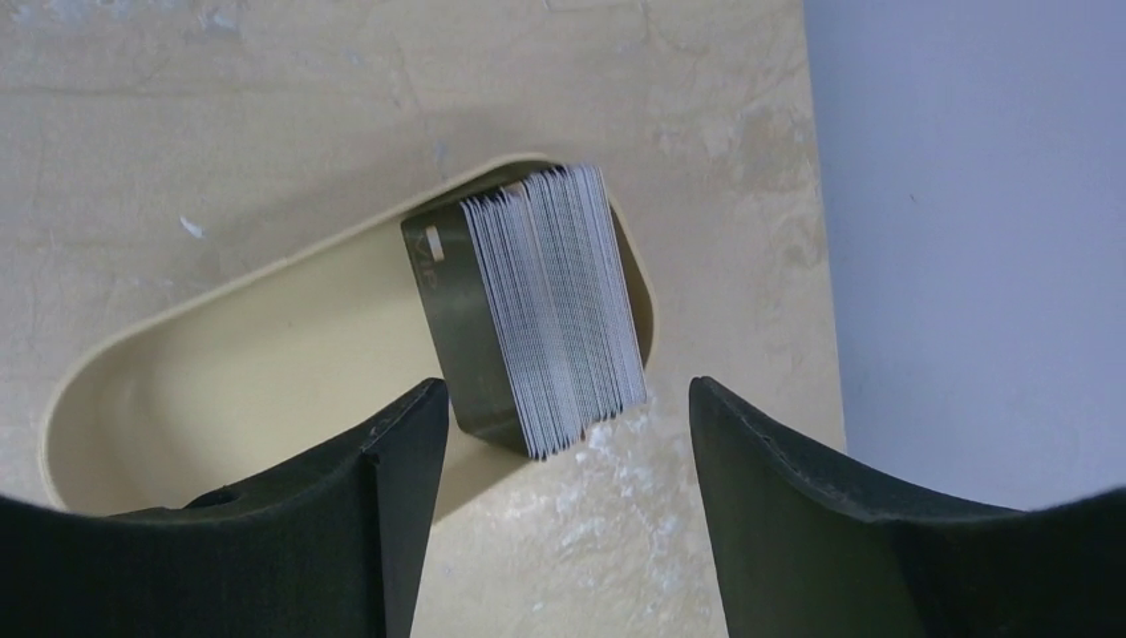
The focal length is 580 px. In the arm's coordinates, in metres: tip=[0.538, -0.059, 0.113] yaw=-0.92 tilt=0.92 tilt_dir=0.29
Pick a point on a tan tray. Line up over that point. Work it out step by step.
Tan tray: pixel (239, 386)
Going straight down, the gripper lands at: (517, 369)
Offset right in the picture ≈ -0.085 m
Offset up in the picture ≈ -0.008 m
Picture right, in the arm's axes = (cos(yaw), sin(yaw)) = (cos(-0.92), sin(-0.92)) = (0.606, -0.796)
Picture up, in the arm's axes = (-sin(yaw), cos(yaw)) = (0.796, 0.606)
Move = offset right × picture right + offset up × picture up = -0.085 × (0.606, -0.796) + (-0.008) × (0.796, 0.606) = (-0.058, 0.063) m
New position = tip + move = (0.538, -0.059) + (-0.058, 0.063) = (0.480, 0.004) m
Distance to move = √((-0.058)² + 0.063²) = 0.086 m
Already lined up (within 0.02 m)? 0.086 ≥ 0.02, so no
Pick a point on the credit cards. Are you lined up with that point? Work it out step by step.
Credit cards: pixel (545, 313)
Going straight down, the gripper lands at: (517, 369)
Offset right in the picture ≈ 0.009 m
Offset up in the picture ≈ 0.018 m
Picture right, in the arm's axes = (cos(yaw), sin(yaw)) = (cos(-0.92), sin(-0.92)) = (0.606, -0.796)
Picture up, in the arm's axes = (-sin(yaw), cos(yaw)) = (0.796, 0.606)
Move = offset right × picture right + offset up × picture up = 0.009 × (0.606, -0.796) + 0.018 × (0.796, 0.606) = (0.020, 0.004) m
New position = tip + move = (0.538, -0.059) + (0.020, 0.004) = (0.558, -0.055) m
Distance to move = √(0.020² + 0.004²) = 0.02040 m
Lined up (within 0.02 m)? 0.02040 ≥ 0.02, so no
